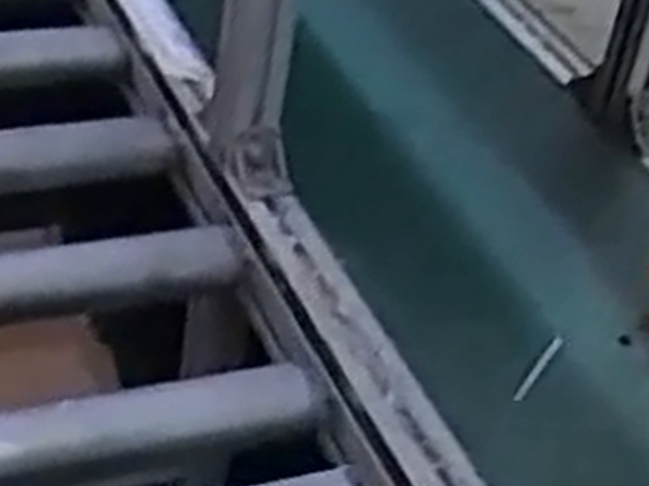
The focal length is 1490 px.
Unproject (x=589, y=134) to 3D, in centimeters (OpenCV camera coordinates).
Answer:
(20.8, -8.5, 117.3)

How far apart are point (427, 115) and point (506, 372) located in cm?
29.7

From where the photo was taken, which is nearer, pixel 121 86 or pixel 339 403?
pixel 339 403

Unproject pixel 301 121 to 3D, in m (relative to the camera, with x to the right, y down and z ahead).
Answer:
(-0.018, -0.096, 1.175)

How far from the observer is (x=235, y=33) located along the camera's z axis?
1251 millimetres

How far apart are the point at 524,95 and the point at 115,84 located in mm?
333

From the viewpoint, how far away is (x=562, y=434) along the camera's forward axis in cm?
90.6

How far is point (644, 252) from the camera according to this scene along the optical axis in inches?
40.44

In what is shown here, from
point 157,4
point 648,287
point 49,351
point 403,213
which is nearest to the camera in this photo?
point 648,287

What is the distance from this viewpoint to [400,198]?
3.697ft

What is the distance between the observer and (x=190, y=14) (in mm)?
1308

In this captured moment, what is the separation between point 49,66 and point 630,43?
0.476 metres

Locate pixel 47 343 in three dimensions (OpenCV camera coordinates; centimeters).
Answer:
(-26.6, 9.7, 143.1)

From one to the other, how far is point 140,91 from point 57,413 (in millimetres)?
369

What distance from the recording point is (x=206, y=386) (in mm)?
919

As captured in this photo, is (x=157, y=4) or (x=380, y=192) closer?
(x=380, y=192)

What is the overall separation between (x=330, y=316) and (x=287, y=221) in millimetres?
98

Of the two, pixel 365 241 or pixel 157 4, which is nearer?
pixel 365 241

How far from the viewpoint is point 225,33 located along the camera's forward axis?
1279 mm

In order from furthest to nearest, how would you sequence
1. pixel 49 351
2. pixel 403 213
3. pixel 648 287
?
pixel 49 351 → pixel 403 213 → pixel 648 287

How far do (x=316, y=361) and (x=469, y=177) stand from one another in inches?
9.58

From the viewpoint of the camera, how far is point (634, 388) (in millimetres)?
948

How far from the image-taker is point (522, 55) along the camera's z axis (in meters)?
1.241
